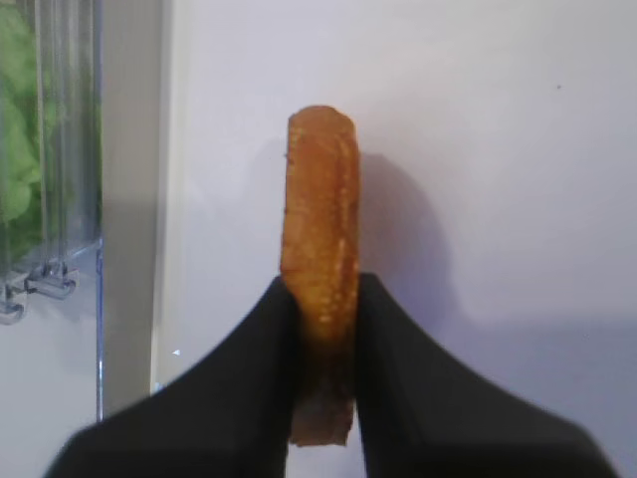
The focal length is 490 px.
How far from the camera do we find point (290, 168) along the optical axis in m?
0.112

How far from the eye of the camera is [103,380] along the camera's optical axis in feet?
0.749

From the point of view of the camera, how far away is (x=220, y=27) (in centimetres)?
18.5

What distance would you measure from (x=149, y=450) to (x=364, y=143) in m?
0.140

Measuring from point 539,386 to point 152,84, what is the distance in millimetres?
189

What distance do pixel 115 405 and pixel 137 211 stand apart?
98 millimetres

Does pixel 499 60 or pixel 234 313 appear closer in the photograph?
pixel 499 60

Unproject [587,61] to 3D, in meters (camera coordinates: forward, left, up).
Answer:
(0.148, -0.081, 0.046)

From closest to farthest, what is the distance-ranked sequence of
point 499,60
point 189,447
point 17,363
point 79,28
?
1. point 189,447
2. point 499,60
3. point 79,28
4. point 17,363

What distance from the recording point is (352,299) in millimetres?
106

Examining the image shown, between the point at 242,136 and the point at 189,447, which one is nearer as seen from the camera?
the point at 189,447

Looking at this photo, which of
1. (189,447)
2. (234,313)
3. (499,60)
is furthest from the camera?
(234,313)

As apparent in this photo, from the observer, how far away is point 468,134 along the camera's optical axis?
16.4cm

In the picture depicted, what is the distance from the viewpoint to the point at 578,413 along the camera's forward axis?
0.176 m

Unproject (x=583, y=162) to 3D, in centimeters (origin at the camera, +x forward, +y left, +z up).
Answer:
(15.5, -8.3, 1.7)

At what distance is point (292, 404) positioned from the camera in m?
0.105

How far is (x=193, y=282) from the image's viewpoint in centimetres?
21.8

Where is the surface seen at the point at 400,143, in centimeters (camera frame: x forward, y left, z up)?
(17.2, -2.9, 2.6)

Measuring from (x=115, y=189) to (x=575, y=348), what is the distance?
0.186 m

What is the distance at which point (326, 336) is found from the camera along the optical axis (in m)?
0.105

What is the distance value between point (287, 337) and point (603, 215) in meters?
0.119

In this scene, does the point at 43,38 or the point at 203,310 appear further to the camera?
the point at 203,310

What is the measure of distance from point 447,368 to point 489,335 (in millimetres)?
114
